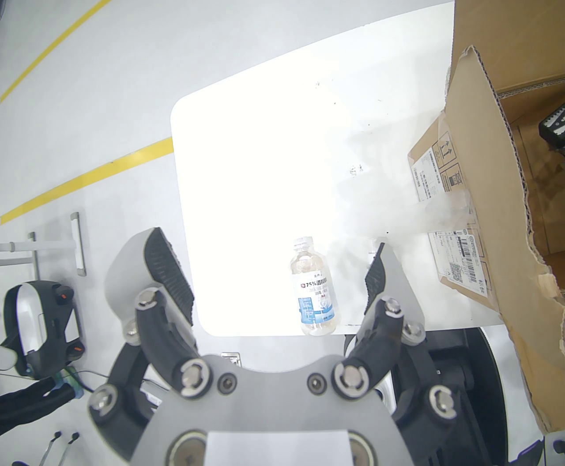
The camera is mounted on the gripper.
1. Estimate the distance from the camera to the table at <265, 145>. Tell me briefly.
Depth: 456mm.
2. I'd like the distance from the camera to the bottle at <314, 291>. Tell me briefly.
I'd say 369mm.
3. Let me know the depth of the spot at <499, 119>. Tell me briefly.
Looks like 124mm.
